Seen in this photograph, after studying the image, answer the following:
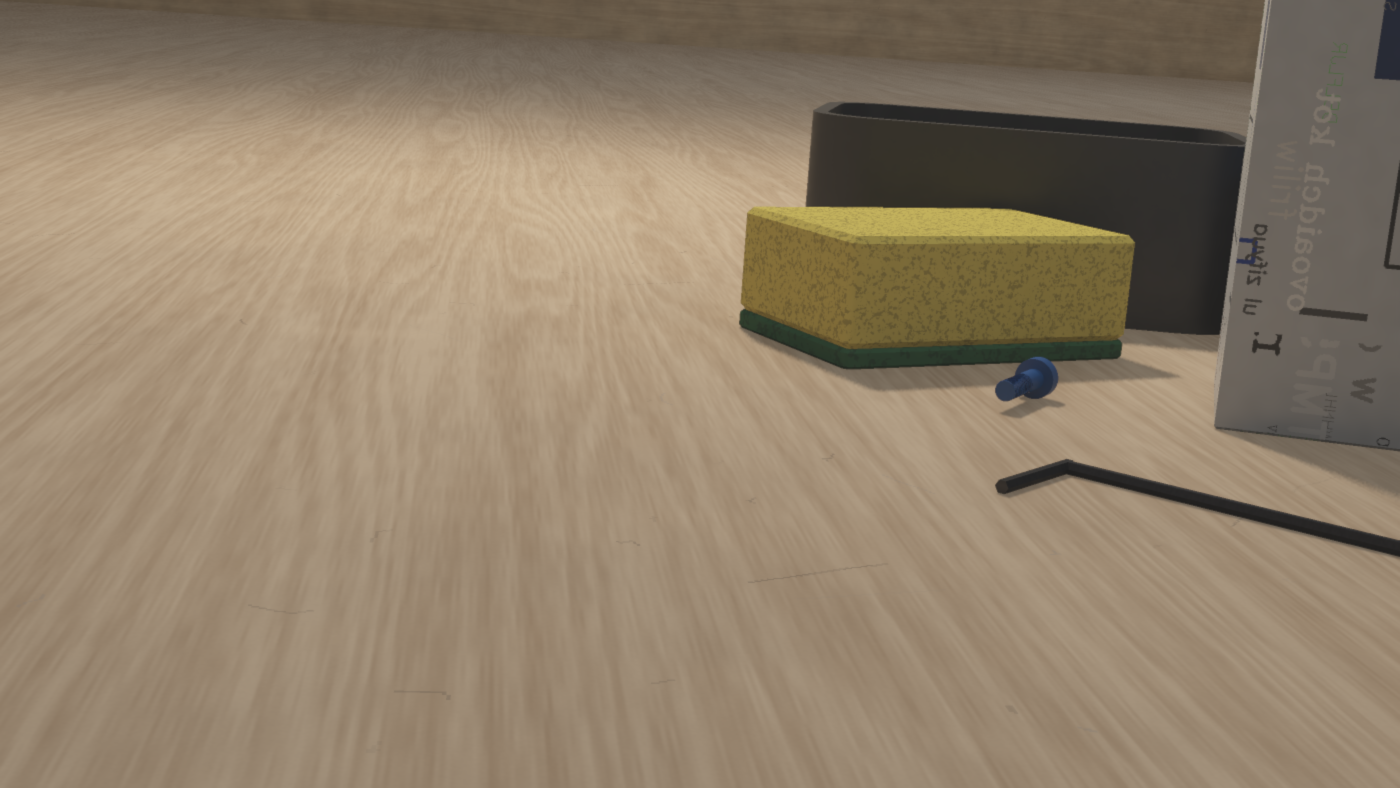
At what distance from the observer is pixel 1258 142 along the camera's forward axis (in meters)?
0.45

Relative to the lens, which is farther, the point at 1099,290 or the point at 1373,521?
the point at 1099,290

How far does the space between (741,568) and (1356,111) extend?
22.4cm

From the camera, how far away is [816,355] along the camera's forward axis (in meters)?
0.53

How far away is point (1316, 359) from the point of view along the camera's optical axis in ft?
1.51

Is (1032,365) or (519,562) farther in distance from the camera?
(1032,365)

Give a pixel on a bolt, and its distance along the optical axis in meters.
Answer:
[1029, 380], 0.482 meters

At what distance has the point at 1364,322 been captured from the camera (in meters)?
0.46

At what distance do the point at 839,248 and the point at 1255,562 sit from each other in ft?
0.63

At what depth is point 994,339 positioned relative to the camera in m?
0.54

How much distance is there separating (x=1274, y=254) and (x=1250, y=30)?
3.97 m

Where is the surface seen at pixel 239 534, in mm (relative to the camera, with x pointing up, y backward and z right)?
(-26, -328, -86)

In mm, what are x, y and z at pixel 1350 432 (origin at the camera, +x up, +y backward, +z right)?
(-10, -462, 171)

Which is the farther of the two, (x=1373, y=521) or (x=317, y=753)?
(x=1373, y=521)

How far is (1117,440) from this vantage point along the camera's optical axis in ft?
1.48

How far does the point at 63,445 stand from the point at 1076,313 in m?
0.31

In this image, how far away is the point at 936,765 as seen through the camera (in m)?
0.25

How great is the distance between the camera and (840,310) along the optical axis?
1.688 ft
